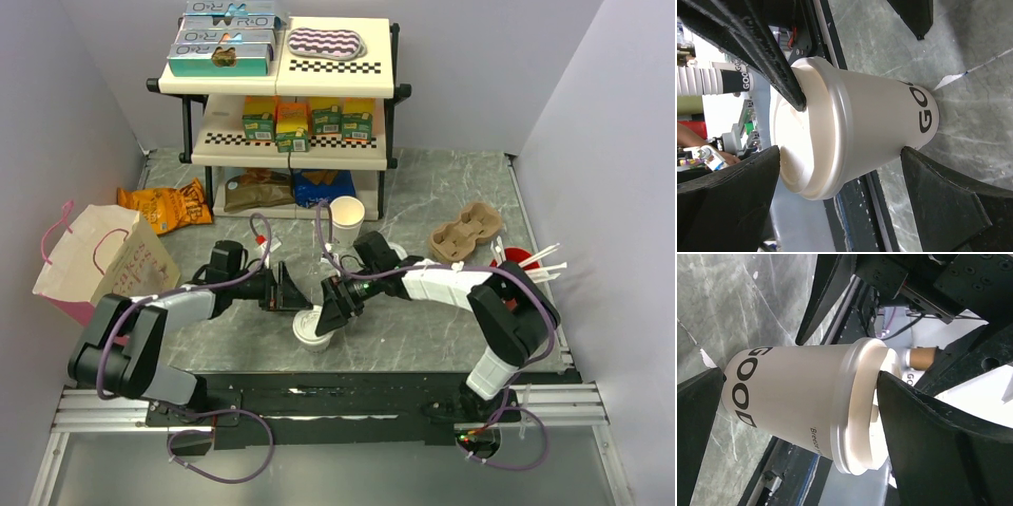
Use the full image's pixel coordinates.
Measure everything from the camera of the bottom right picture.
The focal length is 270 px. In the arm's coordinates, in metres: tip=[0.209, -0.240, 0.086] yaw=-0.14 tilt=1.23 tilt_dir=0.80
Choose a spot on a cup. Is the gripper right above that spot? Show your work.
Cup: at (795, 397)
Going straight down, the gripper lands at: (702, 366)
Error right in the image ~ 0.009 m
Error up in the image ~ -0.015 m
Image right, in the arm's axes = (cos(yaw), sin(yaw)) = (cos(-0.14), sin(-0.14)) = (0.990, -0.140)
Image up, in the arm's axes = (-sin(yaw), cos(yaw)) = (0.140, 0.990)
Move = error right * image right + error up * image up = 0.009 * (0.990, -0.140) + (-0.015) * (0.140, 0.990) = (0.007, -0.016) m
Target = tip + move = (0.209, -0.240) + (0.007, -0.016) = (0.216, -0.256) m
Length of the move = sqrt(0.007**2 + (-0.016)**2) = 0.017 m
Lined up (within 0.02 m)? 0.017 < 0.02, so yes
